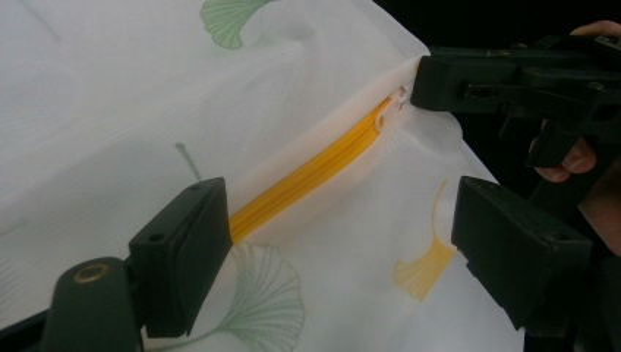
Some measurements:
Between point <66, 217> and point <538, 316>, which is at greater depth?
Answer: point <66, 217>
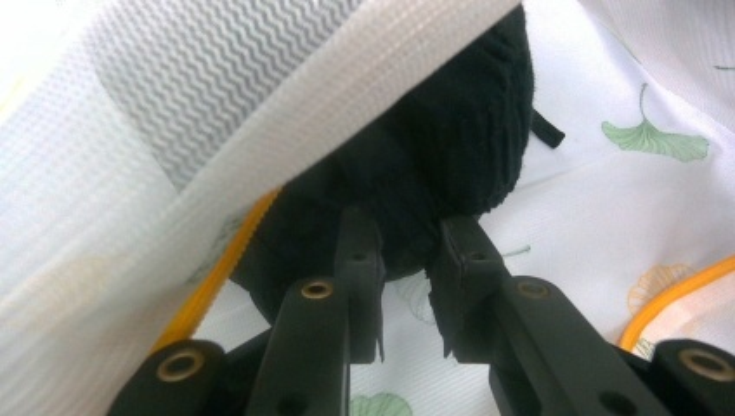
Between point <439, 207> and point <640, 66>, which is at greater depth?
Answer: point <640, 66>
